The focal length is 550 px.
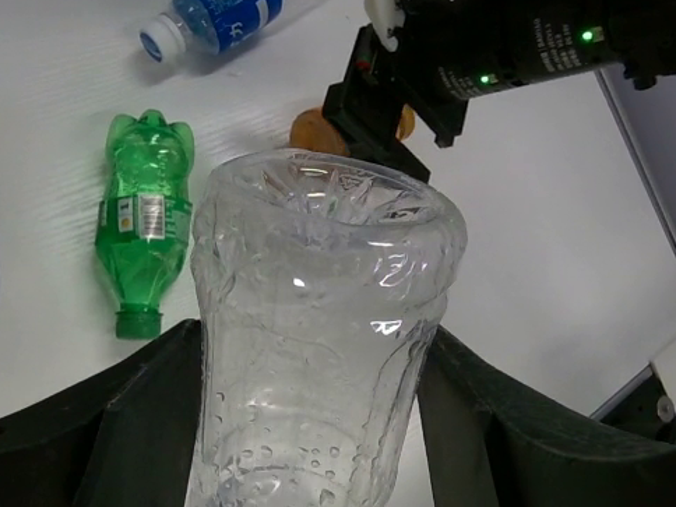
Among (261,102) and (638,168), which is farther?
(638,168)

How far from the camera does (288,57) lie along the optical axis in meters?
0.50

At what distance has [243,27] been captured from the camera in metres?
0.44

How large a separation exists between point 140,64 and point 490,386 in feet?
1.40

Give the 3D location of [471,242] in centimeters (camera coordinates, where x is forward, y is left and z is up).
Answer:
(55.3, -13.4, 1.1)

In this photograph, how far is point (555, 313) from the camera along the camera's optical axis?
1.918 ft

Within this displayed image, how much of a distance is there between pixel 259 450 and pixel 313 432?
0.01 metres

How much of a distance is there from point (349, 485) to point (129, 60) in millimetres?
401

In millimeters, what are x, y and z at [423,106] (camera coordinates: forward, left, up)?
(329, -51, 87)

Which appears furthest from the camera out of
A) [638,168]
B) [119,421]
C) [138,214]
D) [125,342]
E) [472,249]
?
[638,168]

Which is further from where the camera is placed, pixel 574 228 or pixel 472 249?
pixel 574 228

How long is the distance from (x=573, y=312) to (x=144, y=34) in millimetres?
499

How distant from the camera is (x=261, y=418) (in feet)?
0.45

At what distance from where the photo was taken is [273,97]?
0.49 m

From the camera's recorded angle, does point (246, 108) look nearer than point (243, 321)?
No

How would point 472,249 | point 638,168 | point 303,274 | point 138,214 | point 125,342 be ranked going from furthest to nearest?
point 638,168 > point 472,249 > point 125,342 > point 138,214 > point 303,274

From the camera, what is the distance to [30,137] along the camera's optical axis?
0.39 metres

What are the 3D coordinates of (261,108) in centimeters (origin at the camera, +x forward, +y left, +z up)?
(48.0, 6.6, 12.6)

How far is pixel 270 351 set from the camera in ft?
0.45

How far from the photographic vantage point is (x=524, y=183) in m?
0.60

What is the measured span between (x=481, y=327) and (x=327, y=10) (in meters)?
0.34

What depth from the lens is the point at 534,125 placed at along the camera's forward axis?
62.5 cm

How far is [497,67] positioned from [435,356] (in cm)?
21.8
